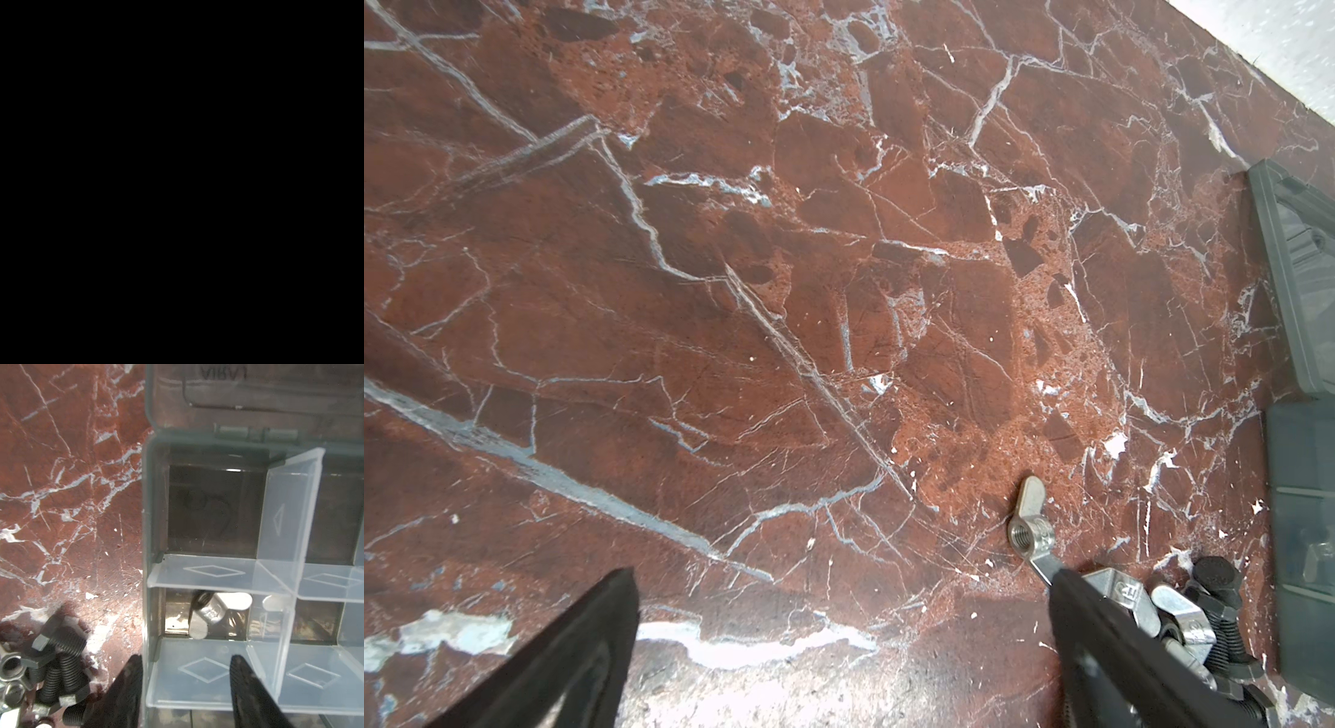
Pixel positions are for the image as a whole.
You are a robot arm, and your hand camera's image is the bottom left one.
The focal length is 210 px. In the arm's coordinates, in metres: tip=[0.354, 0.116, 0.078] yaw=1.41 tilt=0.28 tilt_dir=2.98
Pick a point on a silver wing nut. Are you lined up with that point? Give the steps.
Silver wing nut: at (211, 612)
Spot straight below the gripper: (186, 599)
Gap right in the picture ≈ 0.019 m
Gap up in the picture ≈ -0.002 m
Picture right, in the arm's axes = (cos(yaw), sin(yaw)) = (cos(1.41), sin(1.41)) = (0.160, 0.987)
Picture up, in the arm's axes = (-sin(yaw), cos(yaw)) = (-0.987, 0.160)
Move = gap right · picture right + gap up · picture up = 0.019 · (0.160, 0.987) + (-0.002) · (-0.987, 0.160) = (0.005, 0.018) m
Target = tip + move = (0.354, 0.116) + (0.005, 0.018) = (0.359, 0.134) m
Distance to move = √(0.005² + 0.018²) = 0.019 m
Lined up (within 0.02 m)? 0.019 < 0.02, so yes
